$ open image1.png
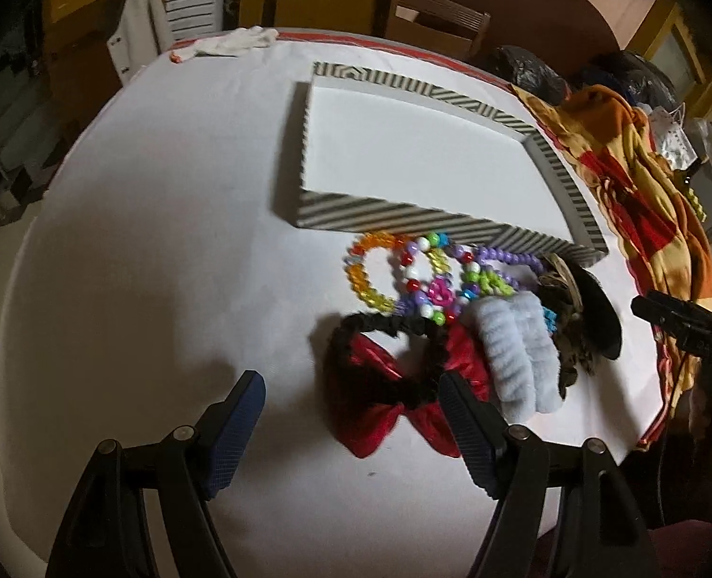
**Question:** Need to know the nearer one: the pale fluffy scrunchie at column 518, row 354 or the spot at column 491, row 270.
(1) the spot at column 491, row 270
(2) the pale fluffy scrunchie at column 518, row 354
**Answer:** 2

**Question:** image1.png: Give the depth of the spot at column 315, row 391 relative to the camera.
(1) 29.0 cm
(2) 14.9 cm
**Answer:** 2

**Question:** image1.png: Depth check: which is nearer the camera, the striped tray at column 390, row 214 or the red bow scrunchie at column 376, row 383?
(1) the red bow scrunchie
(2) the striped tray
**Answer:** 1

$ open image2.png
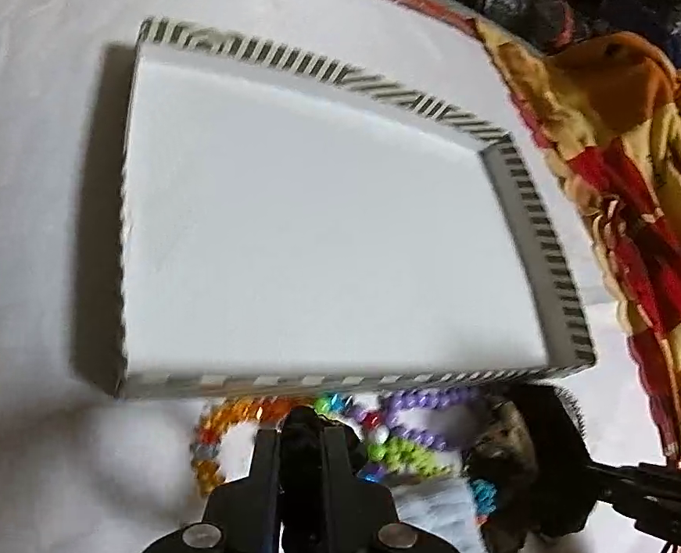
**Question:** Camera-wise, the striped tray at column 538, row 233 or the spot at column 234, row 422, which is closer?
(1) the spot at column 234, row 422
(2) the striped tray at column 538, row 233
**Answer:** 1

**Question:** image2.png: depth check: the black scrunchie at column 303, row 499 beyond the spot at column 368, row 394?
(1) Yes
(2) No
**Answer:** 2

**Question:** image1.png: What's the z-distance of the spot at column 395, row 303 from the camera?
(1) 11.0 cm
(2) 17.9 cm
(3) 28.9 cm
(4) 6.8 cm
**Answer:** 2

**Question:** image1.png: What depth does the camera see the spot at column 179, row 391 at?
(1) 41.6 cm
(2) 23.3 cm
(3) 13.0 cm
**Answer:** 3

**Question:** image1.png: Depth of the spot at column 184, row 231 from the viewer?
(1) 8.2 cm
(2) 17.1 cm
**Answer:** 2

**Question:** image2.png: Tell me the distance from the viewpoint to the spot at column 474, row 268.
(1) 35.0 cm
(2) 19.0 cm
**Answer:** 1

